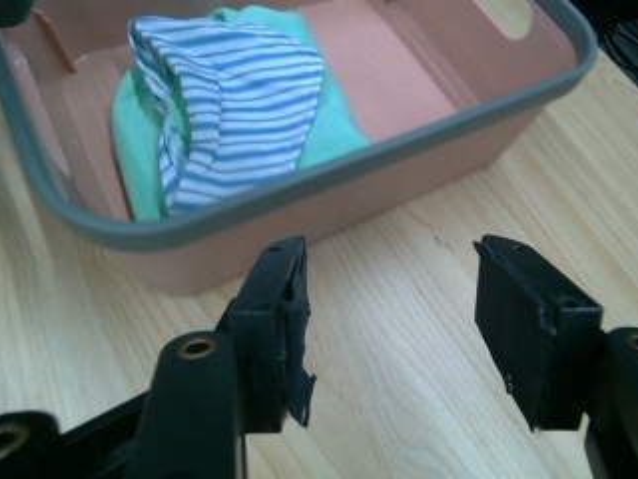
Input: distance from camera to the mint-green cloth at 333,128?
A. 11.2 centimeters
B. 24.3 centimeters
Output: B
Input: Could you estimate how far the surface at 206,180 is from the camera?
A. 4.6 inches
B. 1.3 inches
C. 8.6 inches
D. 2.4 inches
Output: C
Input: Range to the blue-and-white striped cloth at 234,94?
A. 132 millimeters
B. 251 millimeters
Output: B
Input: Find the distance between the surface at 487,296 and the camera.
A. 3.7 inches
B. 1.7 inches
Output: A
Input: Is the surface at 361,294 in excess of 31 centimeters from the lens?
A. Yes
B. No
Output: B
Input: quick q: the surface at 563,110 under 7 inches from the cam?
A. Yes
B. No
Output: B
